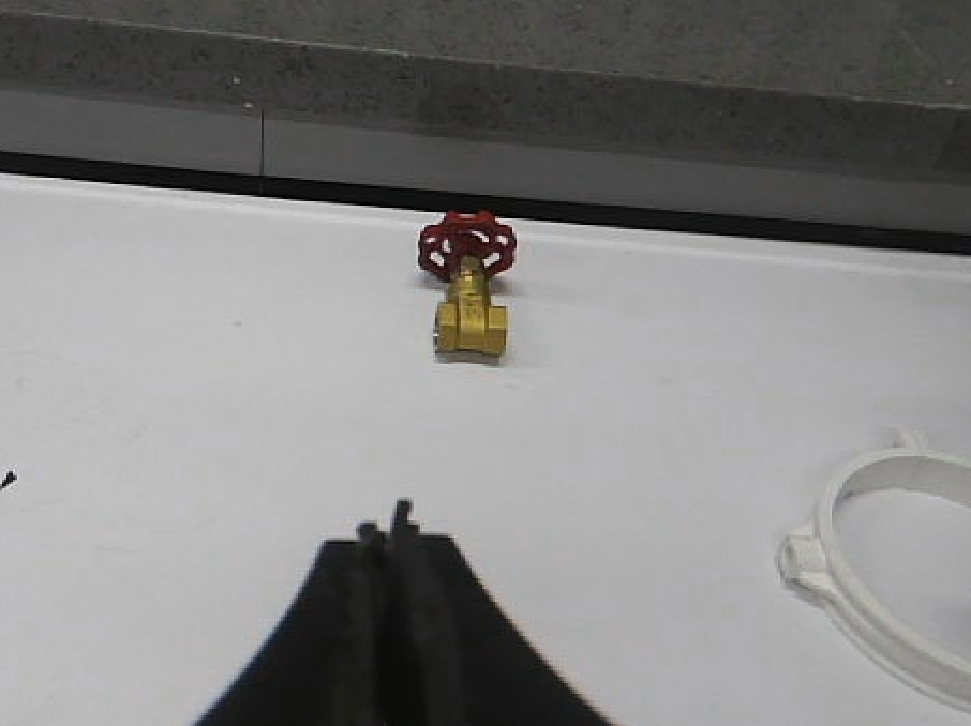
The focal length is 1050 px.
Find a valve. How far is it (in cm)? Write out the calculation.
Position in the image: (468, 247)
Endpoints: (467, 215), (467, 350)
Size in pixels = 350 − 215 = 135 px
Physical size ≈ 7.1 cm
Depth = focal length × physical size ÷ size in pixels = 1050 × 7.1 ÷ 135 = 55.2 cm
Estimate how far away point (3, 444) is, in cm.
44.9
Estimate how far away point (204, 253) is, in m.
0.566
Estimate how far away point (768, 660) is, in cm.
40.6
